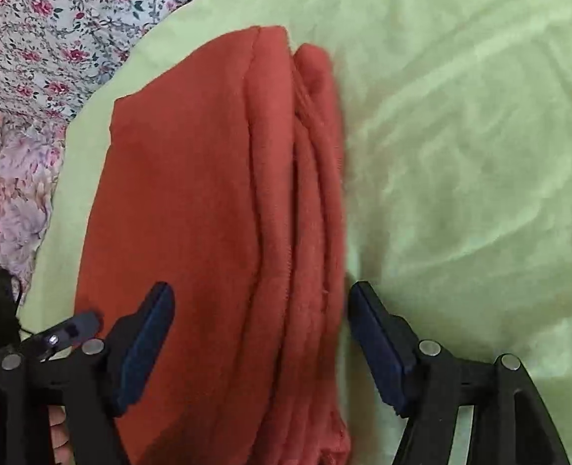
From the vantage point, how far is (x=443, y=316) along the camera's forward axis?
9.3cm

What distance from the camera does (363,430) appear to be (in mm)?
94

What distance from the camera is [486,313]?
8.3 cm

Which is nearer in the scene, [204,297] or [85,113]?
[204,297]

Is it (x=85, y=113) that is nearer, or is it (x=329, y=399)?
(x=329, y=399)

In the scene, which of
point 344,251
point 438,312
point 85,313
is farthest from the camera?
point 85,313

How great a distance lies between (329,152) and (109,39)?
0.41 meters

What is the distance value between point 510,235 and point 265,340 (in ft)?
0.31

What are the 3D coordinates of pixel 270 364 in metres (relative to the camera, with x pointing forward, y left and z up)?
(0.104, 0.005, -0.048)

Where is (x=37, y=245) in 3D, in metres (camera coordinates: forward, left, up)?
(0.556, 0.592, -0.044)

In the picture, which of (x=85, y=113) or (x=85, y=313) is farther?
(x=85, y=113)

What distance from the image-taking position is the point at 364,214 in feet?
0.42

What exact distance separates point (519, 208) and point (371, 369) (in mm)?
73

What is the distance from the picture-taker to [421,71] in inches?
4.63

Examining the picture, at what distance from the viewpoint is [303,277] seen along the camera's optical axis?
111 millimetres

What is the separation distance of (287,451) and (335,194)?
0.334ft

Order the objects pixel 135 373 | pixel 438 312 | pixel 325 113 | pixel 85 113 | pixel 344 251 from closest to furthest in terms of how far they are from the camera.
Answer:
pixel 135 373
pixel 438 312
pixel 344 251
pixel 325 113
pixel 85 113

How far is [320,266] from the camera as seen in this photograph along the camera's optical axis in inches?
4.48

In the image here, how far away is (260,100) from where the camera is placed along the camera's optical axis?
0.13 meters

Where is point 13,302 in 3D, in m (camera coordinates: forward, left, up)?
(0.208, 0.267, -0.078)

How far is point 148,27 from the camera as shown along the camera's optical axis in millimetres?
302

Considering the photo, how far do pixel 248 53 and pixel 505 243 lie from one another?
5.66 inches

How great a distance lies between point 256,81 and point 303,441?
0.15 meters
